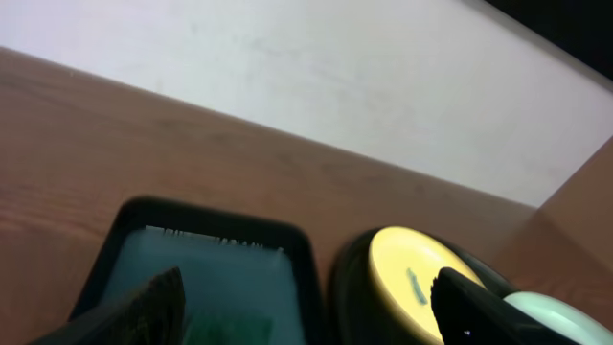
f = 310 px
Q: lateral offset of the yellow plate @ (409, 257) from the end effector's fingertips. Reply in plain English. 0.145 m to the right to line up with the yellow plate.
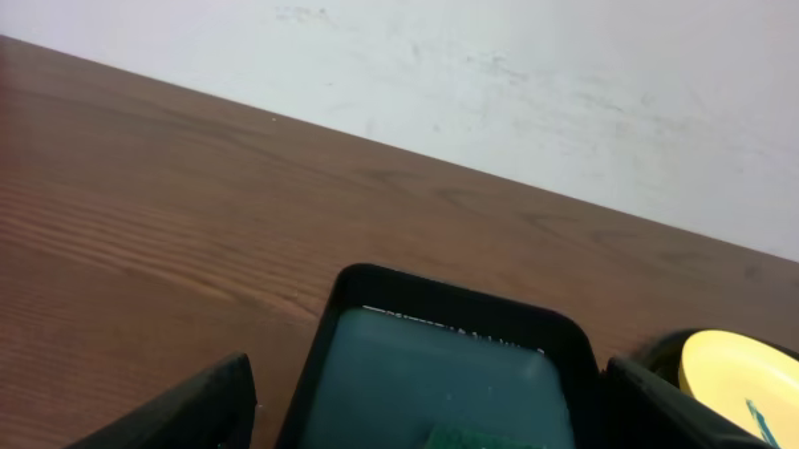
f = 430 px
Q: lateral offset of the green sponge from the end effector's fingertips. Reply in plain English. 0.016 m to the right to line up with the green sponge.
